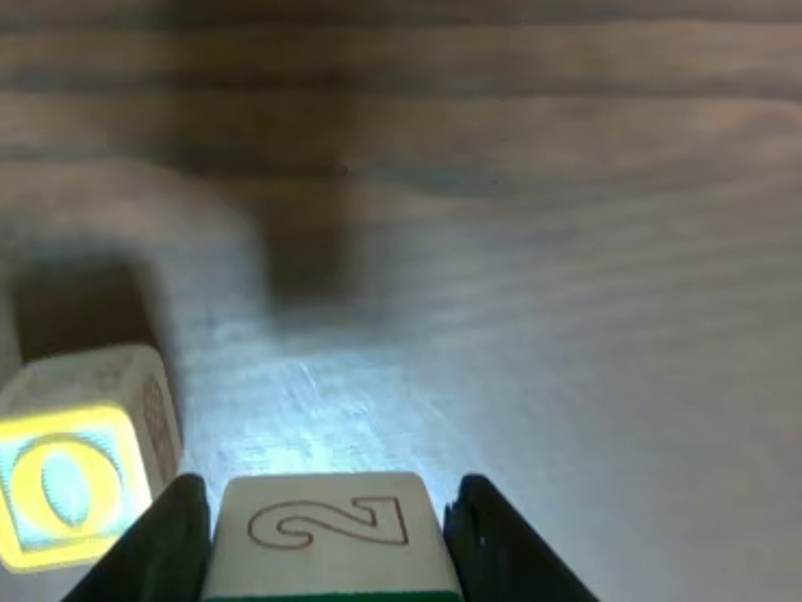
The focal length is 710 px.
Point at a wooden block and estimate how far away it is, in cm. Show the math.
Position in the image: (331, 583)
Edges: (211, 566), (453, 566)
Span in pixels = 453 - 211 = 242 px
Actual span ~ 2.7 cm
Depth = focal length * actual span / span in pixels = 710 * 2.7 / 242 = 7.9 cm
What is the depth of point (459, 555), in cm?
8.2
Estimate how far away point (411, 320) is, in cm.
15.3
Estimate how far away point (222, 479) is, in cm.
16.0
